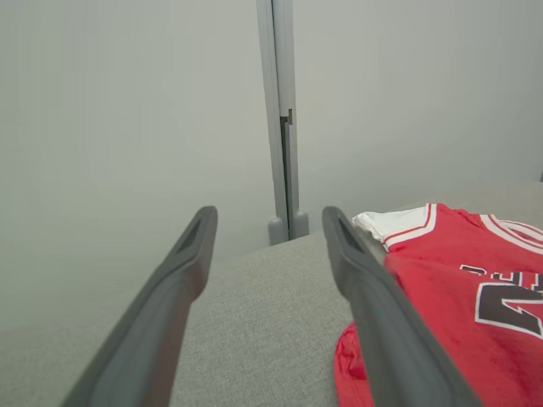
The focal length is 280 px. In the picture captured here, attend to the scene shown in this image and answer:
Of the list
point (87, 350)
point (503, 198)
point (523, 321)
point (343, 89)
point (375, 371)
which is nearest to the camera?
point (375, 371)

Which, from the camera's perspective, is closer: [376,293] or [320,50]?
[376,293]

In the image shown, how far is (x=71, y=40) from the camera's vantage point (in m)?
0.425

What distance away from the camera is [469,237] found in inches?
13.70

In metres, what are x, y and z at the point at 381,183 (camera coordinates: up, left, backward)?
(0.056, -0.307, -0.764)

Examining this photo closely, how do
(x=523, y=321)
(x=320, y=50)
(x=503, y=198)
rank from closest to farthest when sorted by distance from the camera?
(x=523, y=321)
(x=503, y=198)
(x=320, y=50)

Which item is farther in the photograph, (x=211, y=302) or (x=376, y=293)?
(x=211, y=302)

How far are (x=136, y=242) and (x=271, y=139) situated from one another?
14.39 inches

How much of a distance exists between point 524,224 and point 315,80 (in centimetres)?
44.4

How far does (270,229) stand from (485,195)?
45.0 cm

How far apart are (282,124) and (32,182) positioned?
1.595 feet

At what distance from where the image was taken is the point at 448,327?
207 mm

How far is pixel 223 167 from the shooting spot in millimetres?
596

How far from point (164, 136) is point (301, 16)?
0.349 meters

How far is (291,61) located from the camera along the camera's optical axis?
1.803ft

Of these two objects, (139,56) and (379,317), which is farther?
(139,56)

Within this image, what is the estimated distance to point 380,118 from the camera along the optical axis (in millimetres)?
674

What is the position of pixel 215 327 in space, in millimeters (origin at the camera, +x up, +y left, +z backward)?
(-124, 56, -283)

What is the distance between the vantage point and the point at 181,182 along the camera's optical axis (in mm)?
578

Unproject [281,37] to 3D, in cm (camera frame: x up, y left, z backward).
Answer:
(32.2, -2.1, -52.5)

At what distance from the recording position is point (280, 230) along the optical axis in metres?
0.704

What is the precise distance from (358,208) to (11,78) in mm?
768

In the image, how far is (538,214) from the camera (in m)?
0.404
